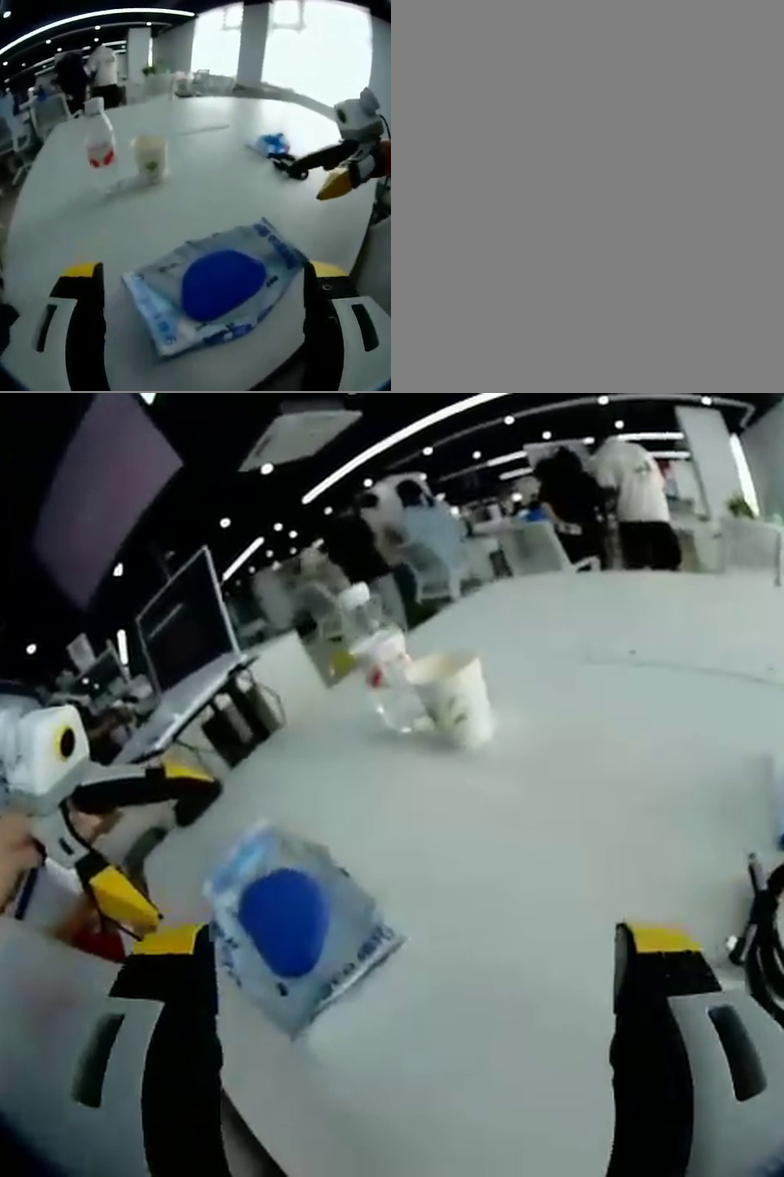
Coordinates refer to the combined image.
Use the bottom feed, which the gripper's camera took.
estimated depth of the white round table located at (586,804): 9 in
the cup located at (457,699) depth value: 11 in
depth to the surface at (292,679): 74 in
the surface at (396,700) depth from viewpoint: 14 in
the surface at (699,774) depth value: 7 in
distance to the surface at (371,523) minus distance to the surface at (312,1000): 82 in
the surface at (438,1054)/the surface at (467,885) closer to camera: the surface at (438,1054)
